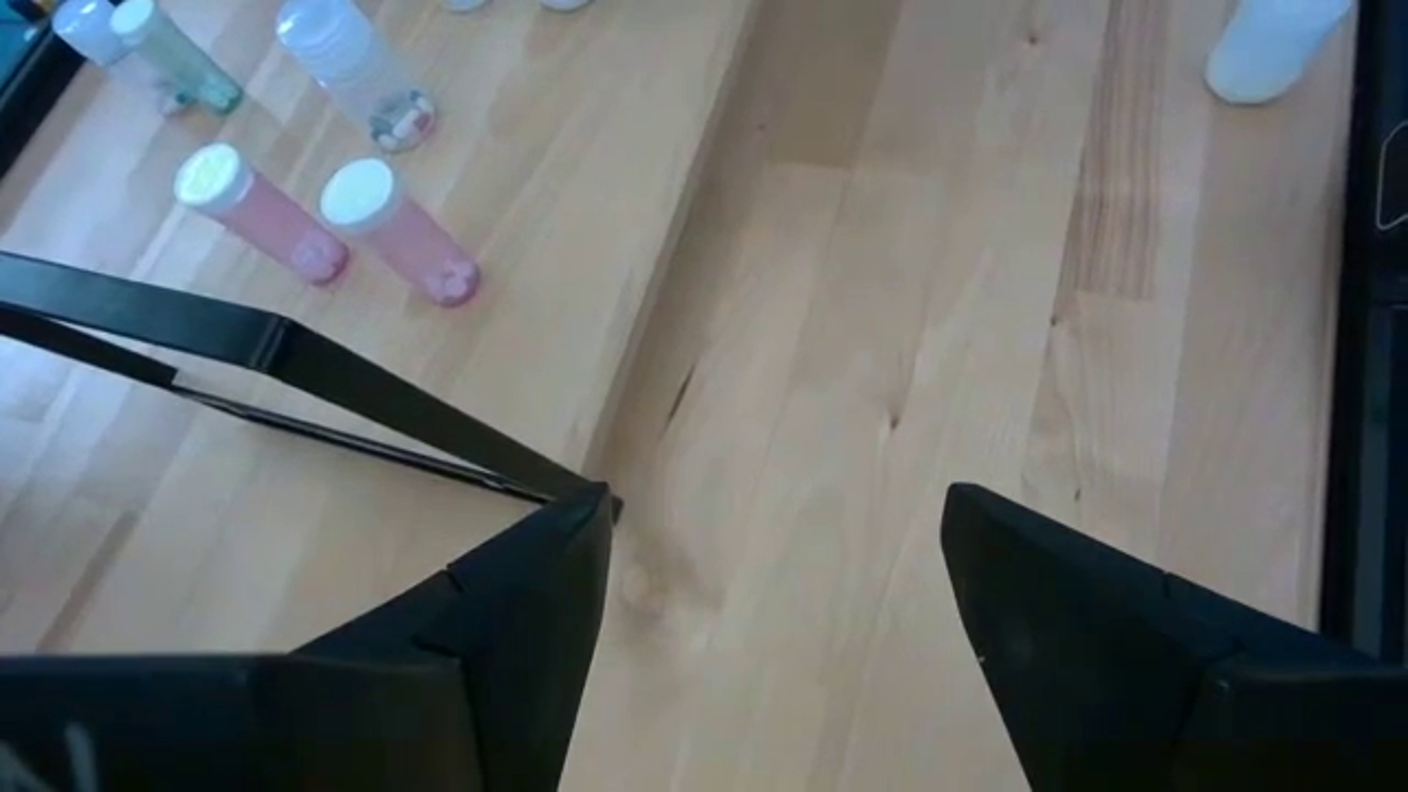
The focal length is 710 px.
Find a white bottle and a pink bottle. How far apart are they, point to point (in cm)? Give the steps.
White bottle: pixel (1279, 45), depth ~ 26.9 cm
Pink bottle: pixel (223, 188), depth ~ 25.0 cm
Gap across the image ~ 39.4 cm
Depth gap = 26.9 - 25.0 = 1.9 cm
Distance = sqrt(gap across the image**2 + depth gap**2) = sqrt(39.4**2 + 1.9**2) = 39.4 cm
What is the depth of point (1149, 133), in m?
0.301
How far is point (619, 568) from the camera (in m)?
0.281
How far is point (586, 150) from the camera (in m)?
0.301
